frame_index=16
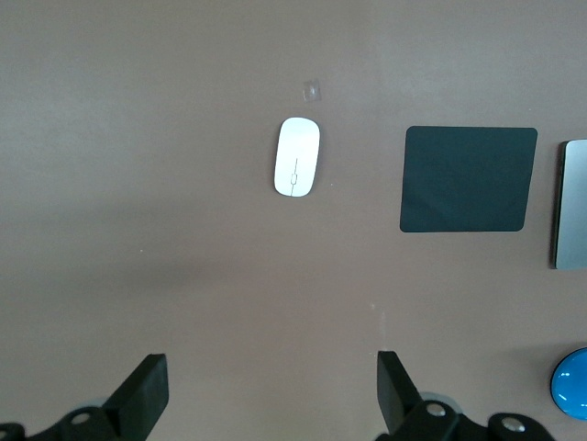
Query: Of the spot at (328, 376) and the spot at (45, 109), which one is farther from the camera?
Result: spot at (328, 376)
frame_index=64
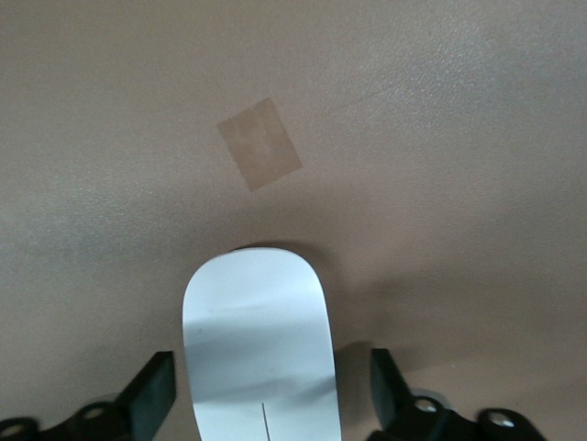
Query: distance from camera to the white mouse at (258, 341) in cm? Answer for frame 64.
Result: 13.9
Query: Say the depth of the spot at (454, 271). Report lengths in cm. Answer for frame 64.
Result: 14.7
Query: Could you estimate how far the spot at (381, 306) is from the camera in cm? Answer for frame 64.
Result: 15.1
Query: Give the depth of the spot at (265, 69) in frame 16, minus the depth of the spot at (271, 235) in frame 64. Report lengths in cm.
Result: 34.7
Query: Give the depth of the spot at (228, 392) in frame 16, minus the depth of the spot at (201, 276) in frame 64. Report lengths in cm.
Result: 46.8
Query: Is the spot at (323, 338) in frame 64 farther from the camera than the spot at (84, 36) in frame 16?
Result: no
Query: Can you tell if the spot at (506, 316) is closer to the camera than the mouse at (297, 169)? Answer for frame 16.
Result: no
